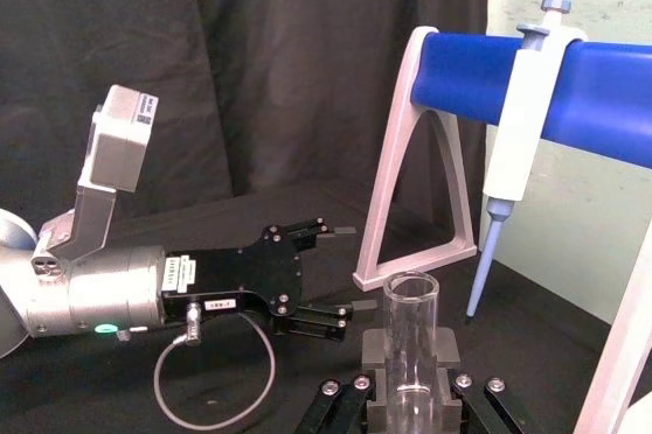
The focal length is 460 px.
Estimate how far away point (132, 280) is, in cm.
30.3
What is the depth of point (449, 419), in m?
0.138
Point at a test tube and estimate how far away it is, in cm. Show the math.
Position in the image: (411, 292)
Edges: (385, 354), (435, 353)
Apparent span = √((435 - 385)² + (354 - 353)²) = 50 px
True span ≈ 1.6 cm
Depth = focal length · true span / apparent span = 460 · 1.6 / 50 = 14.7 cm
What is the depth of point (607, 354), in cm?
28.1
